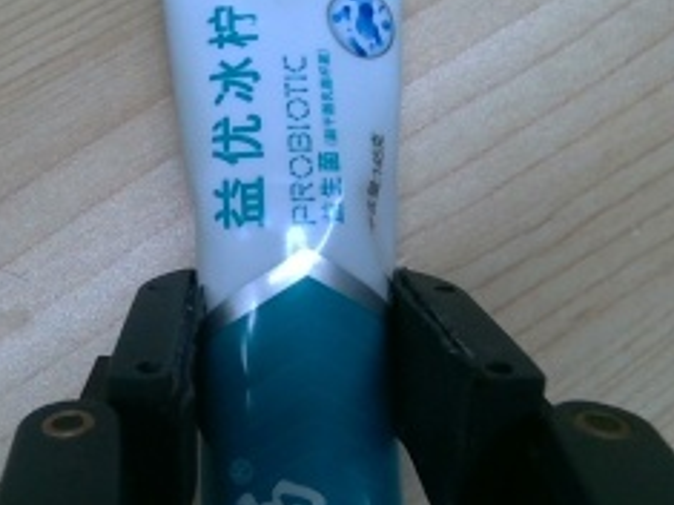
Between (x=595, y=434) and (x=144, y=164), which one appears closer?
(x=595, y=434)

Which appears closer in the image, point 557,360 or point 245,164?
point 245,164

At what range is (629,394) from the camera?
4.84 inches

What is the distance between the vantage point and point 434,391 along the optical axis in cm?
8.0

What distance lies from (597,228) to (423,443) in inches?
2.48

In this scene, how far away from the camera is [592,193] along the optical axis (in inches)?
4.95

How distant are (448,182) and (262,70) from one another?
4.6cm

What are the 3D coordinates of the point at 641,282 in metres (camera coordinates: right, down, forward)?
(0.055, 0.006, 0.125)

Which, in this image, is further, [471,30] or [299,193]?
[471,30]

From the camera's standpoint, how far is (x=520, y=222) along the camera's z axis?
0.403 feet

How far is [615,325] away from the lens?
0.124m

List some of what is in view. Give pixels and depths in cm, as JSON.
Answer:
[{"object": "tube", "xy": [296, 230], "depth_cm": 8.6}]

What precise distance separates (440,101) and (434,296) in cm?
4.9

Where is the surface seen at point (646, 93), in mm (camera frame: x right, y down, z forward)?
(57, -30, 129)

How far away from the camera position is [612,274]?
0.125 m

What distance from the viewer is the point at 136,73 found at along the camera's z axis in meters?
0.114

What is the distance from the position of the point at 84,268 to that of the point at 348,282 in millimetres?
52

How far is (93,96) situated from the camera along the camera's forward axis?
0.112 m
